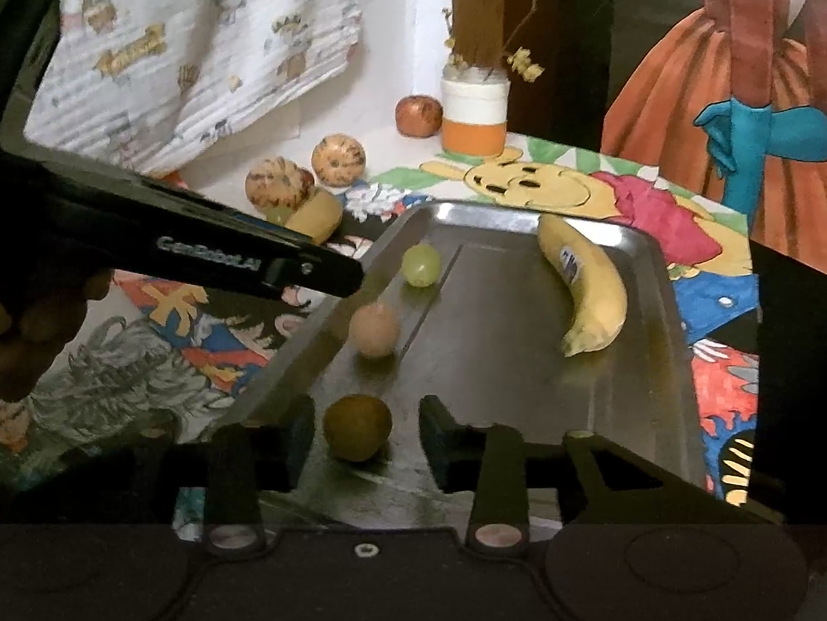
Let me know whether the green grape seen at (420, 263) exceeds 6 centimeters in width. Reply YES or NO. NO
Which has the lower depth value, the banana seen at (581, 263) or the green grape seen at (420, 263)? banana
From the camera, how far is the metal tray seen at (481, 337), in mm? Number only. 243
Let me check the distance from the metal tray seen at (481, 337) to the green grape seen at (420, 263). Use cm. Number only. 6.4
